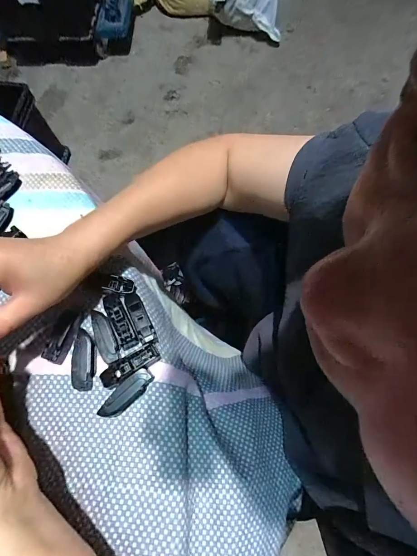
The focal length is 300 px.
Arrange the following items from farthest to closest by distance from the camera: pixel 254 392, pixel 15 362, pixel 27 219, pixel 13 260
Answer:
pixel 254 392, pixel 27 219, pixel 15 362, pixel 13 260

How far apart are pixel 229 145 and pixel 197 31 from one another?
1.764 metres

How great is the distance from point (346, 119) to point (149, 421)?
6.020 feet

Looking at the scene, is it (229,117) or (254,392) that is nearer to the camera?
(254,392)

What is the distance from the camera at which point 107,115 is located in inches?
56.17

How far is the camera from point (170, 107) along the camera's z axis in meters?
1.535

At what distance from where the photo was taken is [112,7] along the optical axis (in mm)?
1554

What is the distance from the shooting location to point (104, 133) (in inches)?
53.93

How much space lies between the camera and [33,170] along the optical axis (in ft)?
1.219

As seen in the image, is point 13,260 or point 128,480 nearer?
point 13,260

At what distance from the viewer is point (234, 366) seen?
0.461 meters

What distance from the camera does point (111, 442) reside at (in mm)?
272

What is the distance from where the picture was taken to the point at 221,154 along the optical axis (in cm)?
33.3

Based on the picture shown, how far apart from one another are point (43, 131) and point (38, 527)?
143.6 cm

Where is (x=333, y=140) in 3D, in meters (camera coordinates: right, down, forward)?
(0.100, -0.110, 0.243)

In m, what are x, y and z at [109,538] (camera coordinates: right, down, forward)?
(-0.081, 0.212, 0.247)

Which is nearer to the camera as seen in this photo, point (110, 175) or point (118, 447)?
point (118, 447)

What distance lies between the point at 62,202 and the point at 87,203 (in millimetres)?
29

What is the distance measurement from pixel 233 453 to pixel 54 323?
23.8 centimetres

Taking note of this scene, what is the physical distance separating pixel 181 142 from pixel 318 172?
1326mm

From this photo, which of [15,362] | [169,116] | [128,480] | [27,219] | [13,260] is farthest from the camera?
[169,116]

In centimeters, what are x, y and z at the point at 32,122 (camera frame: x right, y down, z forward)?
(-70.8, -62.8, 122.0)

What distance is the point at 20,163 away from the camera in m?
0.374
